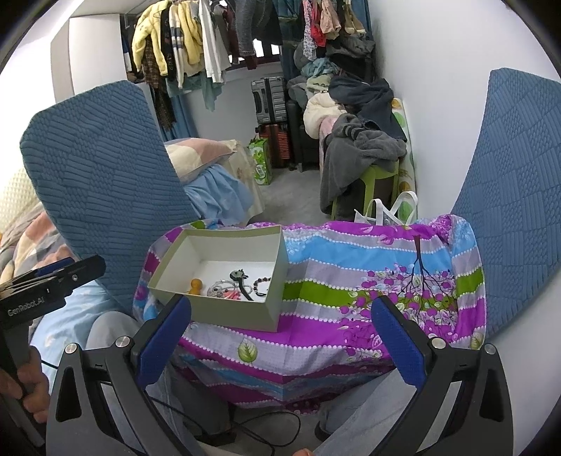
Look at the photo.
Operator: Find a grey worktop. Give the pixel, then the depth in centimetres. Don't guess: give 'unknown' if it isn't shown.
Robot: unknown
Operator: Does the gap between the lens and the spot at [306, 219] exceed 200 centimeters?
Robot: no
